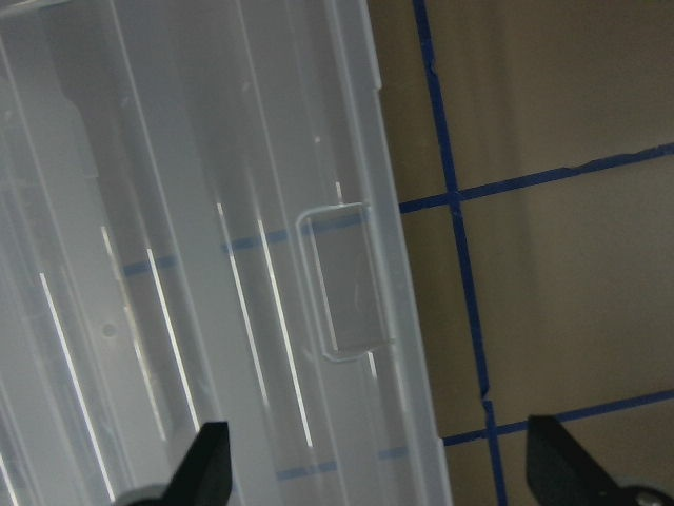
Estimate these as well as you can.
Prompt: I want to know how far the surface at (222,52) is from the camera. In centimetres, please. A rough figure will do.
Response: around 41cm

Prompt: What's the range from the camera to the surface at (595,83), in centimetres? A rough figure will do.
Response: around 42cm

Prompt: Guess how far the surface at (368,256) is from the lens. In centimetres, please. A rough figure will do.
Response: around 45cm

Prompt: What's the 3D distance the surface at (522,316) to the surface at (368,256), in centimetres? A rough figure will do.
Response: around 16cm

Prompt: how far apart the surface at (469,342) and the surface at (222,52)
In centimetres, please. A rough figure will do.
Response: around 34cm

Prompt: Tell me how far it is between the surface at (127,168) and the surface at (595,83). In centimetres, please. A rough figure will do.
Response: around 41cm

